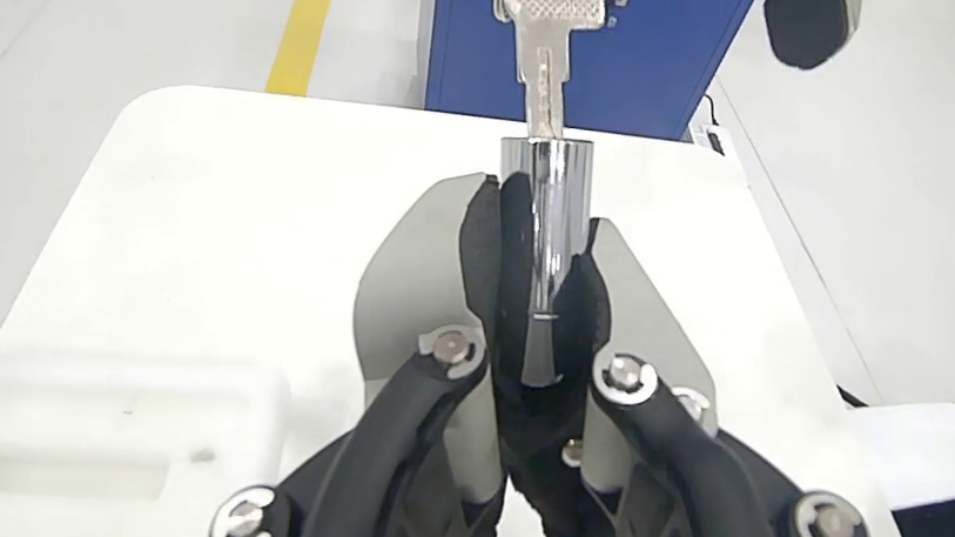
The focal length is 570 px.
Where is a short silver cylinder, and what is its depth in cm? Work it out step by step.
Position in the image: (557, 165)
Endpoints: (547, 139), (547, 384)
Size in the image = 384 − 139 = 245 px
True size ≈ 4.7 cm
Depth = focal length × true size ÷ size in the image = 570 × 4.7 ÷ 245 = 10.9 cm
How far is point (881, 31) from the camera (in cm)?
263.8
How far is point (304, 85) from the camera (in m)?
1.427
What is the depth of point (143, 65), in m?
1.336
